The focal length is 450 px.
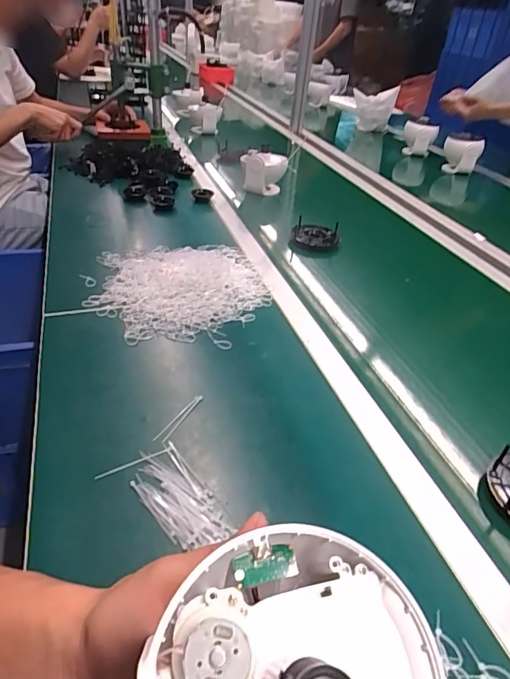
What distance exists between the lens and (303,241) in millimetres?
908

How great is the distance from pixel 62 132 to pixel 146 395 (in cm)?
99.2

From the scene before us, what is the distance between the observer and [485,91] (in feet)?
4.862

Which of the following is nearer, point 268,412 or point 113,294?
point 268,412

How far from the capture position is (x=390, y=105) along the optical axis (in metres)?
1.816

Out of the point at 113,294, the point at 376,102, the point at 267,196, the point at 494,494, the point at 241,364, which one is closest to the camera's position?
the point at 494,494

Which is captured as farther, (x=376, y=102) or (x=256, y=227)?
(x=376, y=102)

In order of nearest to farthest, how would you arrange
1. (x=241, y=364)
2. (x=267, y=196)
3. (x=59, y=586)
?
(x=59, y=586) → (x=241, y=364) → (x=267, y=196)

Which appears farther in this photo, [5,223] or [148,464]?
[5,223]

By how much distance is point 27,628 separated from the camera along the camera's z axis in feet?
0.816

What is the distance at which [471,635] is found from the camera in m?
0.348

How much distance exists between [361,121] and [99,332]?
1.634 m

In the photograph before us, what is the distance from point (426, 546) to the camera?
0.406 m

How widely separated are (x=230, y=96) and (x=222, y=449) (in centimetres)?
203.4

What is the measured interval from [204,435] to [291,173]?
86.3 cm

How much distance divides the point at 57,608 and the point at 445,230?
1.040 meters

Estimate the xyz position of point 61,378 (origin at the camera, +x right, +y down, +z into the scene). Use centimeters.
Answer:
(-24.2, 4.9, 56.2)

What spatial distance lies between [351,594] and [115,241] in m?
0.803

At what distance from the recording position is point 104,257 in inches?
30.75

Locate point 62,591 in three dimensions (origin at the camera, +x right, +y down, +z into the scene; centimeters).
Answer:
(-11.2, 14.7, 26.2)

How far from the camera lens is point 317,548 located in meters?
0.215

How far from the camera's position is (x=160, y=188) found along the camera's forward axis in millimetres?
1054

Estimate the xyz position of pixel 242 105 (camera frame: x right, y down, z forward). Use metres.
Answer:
(-0.056, -1.086, 2.087)
